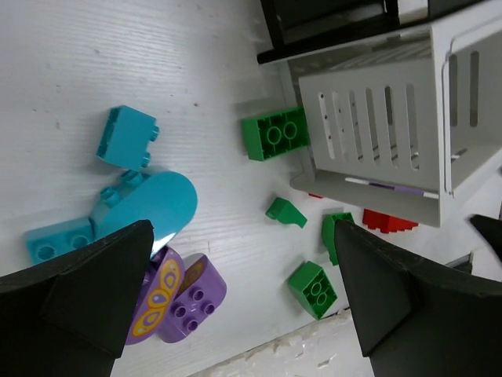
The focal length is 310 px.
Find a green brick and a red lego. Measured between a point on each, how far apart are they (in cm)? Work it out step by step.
Green brick: pixel (276, 133), depth ≈ 23.3 cm
Red lego: pixel (375, 220), depth ≈ 33.8 cm
Gap in the image plane ≈ 13.9 cm
Depth gap = 33.8 − 23.3 = 10.5 cm
Straight-line distance = √(gap in the image plane² + depth gap²) = √(13.9² + 10.5²) = 17.4 cm
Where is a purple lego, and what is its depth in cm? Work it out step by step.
Pixel: (202, 290)
Opposite edges: (157, 333), (217, 273)
Size in the image = √((217 − 157)² + (333 − 273)²) = 85 px
Physical size ≈ 5.9 cm
Distance = focal length × physical size / size in the image = 310 × 5.9 / 85 = 21.5 cm
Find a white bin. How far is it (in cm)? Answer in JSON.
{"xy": [405, 114], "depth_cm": 17.1}
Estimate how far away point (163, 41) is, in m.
0.194
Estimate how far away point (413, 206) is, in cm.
19.6
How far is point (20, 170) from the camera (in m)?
0.164
